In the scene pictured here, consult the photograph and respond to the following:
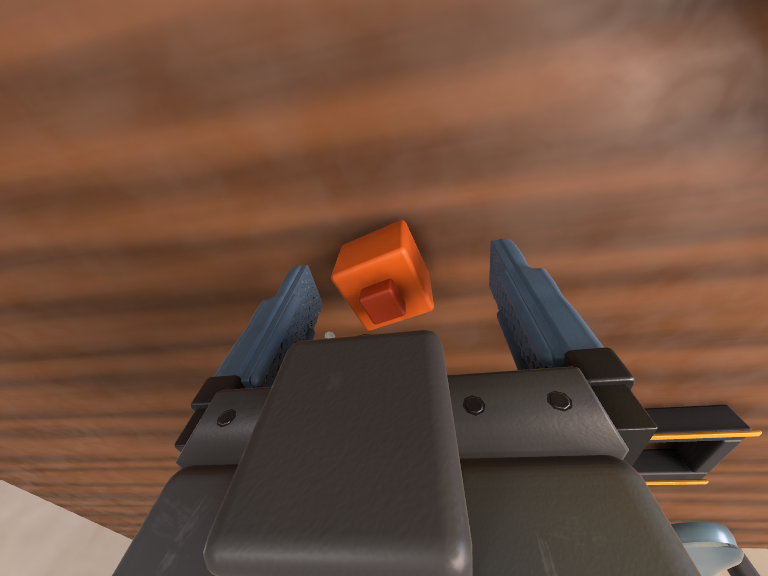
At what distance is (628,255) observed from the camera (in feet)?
0.609

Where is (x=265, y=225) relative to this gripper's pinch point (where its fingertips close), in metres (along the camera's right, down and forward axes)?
(-0.084, -0.033, 0.028)

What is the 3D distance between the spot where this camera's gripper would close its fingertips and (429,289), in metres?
0.027

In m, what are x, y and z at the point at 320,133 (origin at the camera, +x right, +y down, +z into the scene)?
(-0.034, -0.082, 0.153)

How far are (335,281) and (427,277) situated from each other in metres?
0.059

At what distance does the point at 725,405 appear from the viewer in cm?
26.6

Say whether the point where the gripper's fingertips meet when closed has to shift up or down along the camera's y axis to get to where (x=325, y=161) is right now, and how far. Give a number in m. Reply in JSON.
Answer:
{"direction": "up", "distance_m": 0.064}

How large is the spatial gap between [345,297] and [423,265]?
54 mm

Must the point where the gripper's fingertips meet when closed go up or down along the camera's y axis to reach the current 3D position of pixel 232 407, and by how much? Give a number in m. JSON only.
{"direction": "down", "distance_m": 0.038}

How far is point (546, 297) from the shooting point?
0.335 ft

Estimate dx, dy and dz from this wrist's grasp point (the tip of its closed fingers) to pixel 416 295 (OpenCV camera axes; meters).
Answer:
(0.010, 0.011, 0.005)

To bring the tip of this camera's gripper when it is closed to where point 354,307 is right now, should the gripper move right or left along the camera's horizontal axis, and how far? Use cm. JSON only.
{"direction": "left", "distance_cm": 2.6}

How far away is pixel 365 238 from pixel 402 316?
0.053 m

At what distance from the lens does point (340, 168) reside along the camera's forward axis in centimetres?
16.3

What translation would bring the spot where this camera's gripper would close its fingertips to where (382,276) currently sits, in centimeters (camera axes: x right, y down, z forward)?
(-0.9, 0.1, -0.1)

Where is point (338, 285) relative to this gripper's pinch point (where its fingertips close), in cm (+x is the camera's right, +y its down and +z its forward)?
(-3.4, 0.6, 0.4)

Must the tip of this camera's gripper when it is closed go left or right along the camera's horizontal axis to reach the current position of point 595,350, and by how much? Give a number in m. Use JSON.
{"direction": "right", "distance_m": 0.050}

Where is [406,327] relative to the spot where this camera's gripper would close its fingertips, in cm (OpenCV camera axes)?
(1.0, 3.9, 7.5)

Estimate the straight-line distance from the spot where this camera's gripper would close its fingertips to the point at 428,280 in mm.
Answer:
32

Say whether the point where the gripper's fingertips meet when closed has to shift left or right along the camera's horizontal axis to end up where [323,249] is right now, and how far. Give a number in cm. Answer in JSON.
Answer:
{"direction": "left", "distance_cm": 4.9}
